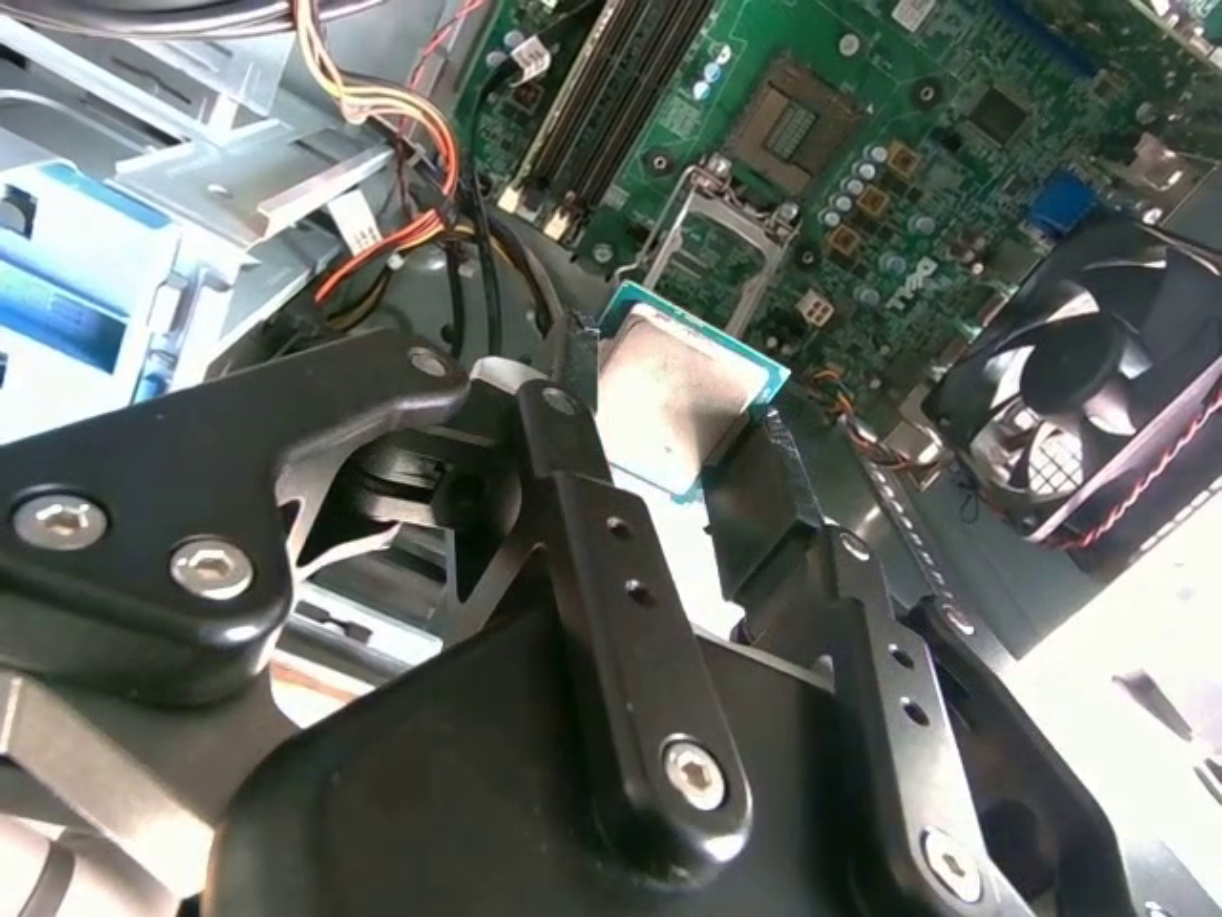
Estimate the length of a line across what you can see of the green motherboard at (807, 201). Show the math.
Real size ≈ 24.9 cm
Opposite edges: (501, 201), (1140, 201)
Apparent size = 1140 - 501 = 639 px
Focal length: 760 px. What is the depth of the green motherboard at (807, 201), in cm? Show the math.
Distance from the camera = focal length * real size / apparent size = 760 * 24.9 / 639 = 29.6 cm
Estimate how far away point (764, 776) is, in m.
0.075
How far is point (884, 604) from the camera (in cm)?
10.7
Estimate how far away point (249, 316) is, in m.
0.241
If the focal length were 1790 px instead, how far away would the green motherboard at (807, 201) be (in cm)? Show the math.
Distance from the camera = focal length * real size / apparent size = 1790 * 24.9 / 639 = 69.8 cm
